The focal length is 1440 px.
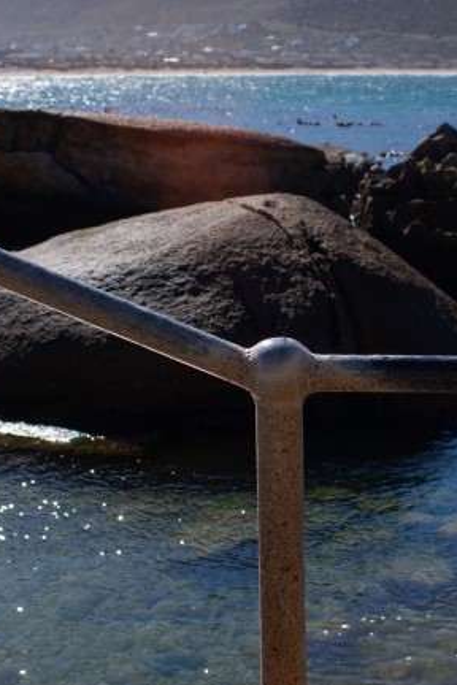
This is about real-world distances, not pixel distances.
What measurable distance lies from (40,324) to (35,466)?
103cm

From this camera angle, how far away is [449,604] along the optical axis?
4.75 m

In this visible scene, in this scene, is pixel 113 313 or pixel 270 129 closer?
pixel 113 313

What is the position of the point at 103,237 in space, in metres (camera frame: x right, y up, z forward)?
(-0.67, 0.57, 7.85)

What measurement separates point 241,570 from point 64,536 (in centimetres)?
74

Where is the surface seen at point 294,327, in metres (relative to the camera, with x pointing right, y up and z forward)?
(0.32, 0.07, 7.04)

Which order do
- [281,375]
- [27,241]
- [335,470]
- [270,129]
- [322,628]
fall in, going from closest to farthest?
1. [281,375]
2. [322,628]
3. [335,470]
4. [27,241]
5. [270,129]

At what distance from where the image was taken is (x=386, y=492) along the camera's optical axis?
20.0 feet

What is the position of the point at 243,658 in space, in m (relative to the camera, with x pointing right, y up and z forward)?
(0.04, -0.95, 4.28)

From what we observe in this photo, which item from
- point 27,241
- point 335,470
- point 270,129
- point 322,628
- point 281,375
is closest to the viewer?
point 281,375

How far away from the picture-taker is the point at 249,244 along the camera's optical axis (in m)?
7.35

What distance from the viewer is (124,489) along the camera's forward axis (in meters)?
6.04

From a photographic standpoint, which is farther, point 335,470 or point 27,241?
point 27,241

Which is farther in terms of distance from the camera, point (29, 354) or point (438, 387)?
point (29, 354)

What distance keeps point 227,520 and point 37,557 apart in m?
0.83

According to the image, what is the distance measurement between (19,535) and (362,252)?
113 inches

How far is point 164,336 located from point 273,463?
0.20 meters

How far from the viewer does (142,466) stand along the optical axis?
6375 millimetres

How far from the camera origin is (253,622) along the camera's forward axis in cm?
457

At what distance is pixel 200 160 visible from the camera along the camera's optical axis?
9443mm

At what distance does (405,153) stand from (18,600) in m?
29.3

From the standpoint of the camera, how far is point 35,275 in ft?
5.81

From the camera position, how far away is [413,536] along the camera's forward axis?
216 inches
